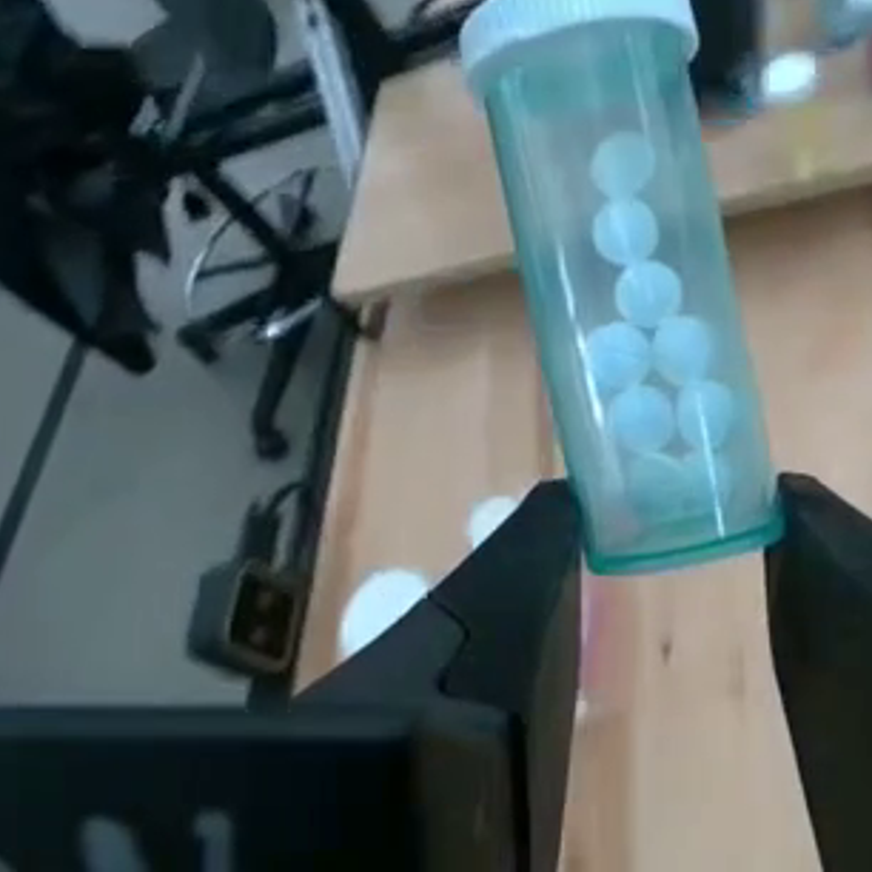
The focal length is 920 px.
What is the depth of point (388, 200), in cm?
58.0
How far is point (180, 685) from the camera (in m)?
1.530
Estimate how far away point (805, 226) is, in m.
0.499
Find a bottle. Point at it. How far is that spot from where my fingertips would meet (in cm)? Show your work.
Where the fingertips would meet: pixel (667, 520), depth: about 10.9 cm
Bottle: pixel (579, 41), depth: about 9.6 cm
Forward = object depth - fingertip depth = 9.6 - 10.9 = -1.3 cm
Right of the fingertips: about -1.0 cm
Down from the fingertips: about -5.2 cm
Total distance = sqrt(forward^2 + right^2 + down^2) = sqrt((-1.3)^2 + (-1.0)^2 + (-5.2)^2) = 5.5 cm
